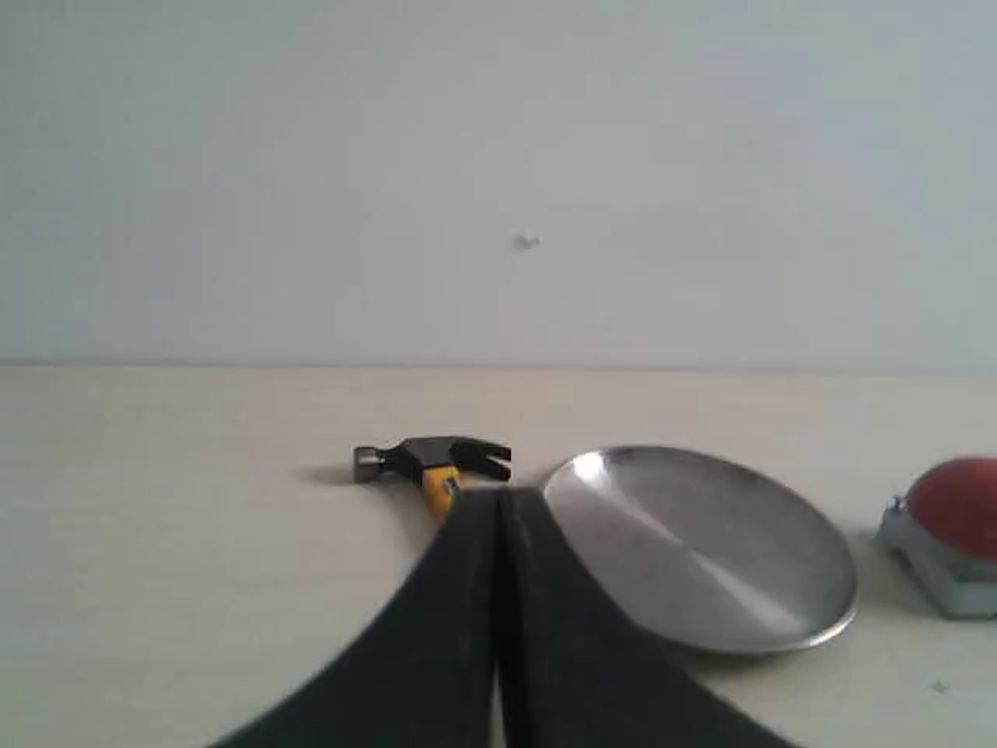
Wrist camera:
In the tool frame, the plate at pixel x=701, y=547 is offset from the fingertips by 5.2 inches right, 9.0 inches down and 12.5 inches forward.
